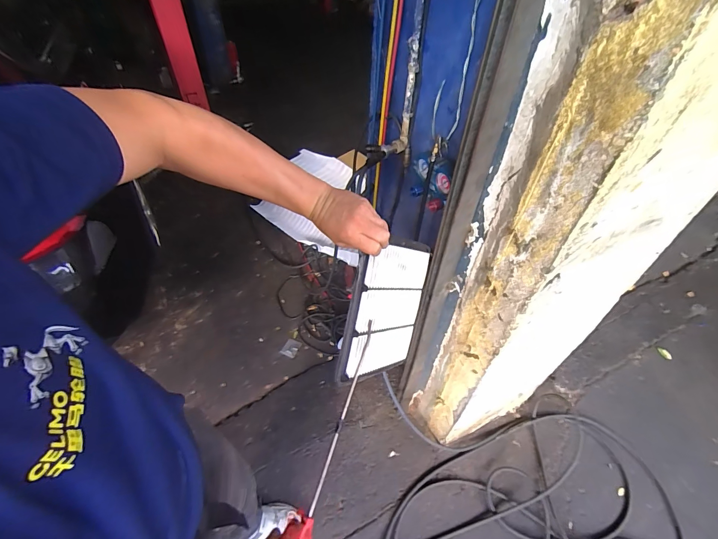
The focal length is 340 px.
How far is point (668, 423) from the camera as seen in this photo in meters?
1.634

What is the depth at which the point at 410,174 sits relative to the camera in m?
1.149

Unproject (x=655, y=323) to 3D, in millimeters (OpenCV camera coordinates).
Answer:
(1773, 325, 2053)

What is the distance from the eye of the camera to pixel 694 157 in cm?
61.1

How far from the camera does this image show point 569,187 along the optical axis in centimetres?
55.3

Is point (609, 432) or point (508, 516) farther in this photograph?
point (609, 432)

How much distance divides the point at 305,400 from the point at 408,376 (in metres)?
0.575

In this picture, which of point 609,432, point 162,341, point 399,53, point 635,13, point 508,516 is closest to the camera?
point 635,13

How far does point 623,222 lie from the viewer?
674 mm

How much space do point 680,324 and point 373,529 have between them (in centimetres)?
211.4

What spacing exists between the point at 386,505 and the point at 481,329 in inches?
35.46

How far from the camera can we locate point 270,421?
1549 millimetres

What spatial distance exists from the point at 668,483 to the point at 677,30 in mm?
1867

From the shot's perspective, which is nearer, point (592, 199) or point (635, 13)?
point (635, 13)

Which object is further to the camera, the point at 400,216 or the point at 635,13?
the point at 400,216

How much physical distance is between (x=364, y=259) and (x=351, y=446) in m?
1.184

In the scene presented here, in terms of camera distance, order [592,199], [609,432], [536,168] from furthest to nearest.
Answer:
[609,432] > [536,168] > [592,199]

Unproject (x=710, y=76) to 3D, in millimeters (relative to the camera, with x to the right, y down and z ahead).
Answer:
(460, -253, 450)

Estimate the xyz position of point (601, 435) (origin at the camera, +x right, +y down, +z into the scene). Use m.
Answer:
(1.098, 0.749, 1.551)

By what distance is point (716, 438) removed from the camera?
1.597m

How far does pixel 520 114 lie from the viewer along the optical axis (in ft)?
1.931

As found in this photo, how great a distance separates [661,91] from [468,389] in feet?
2.782

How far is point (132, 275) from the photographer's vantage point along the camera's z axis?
6.631 feet
